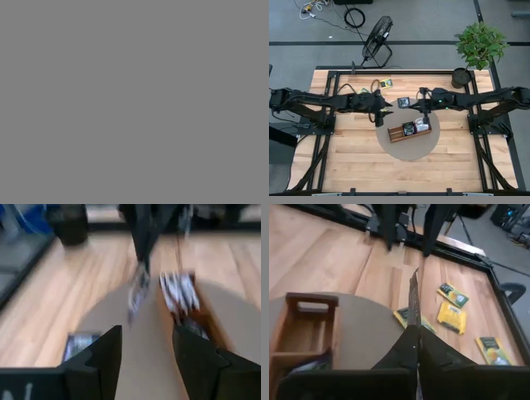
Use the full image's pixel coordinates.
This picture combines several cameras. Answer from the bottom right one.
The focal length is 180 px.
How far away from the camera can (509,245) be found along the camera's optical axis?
3.62m

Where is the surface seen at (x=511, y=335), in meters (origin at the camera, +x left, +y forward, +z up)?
(-0.274, 0.426, -0.082)

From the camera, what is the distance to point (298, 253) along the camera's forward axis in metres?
0.39

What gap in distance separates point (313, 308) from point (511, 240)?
4698mm

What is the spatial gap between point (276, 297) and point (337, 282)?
4.36 inches

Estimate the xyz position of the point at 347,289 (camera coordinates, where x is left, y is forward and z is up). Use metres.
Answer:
(0.108, 0.364, 0.026)

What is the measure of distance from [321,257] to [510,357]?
0.47 meters

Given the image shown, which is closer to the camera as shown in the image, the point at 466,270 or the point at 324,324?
the point at 324,324

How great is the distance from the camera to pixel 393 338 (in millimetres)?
318

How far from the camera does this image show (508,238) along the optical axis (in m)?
3.90

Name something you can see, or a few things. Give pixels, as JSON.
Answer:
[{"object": "sachet", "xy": [414, 299]}]

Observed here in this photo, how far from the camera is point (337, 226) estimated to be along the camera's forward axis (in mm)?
510

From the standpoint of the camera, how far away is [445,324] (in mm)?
381

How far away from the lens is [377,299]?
1.213 ft

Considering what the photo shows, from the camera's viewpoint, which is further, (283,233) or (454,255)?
(454,255)

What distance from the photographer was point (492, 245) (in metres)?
3.32

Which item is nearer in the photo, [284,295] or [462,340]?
[284,295]

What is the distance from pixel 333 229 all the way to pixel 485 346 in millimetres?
492
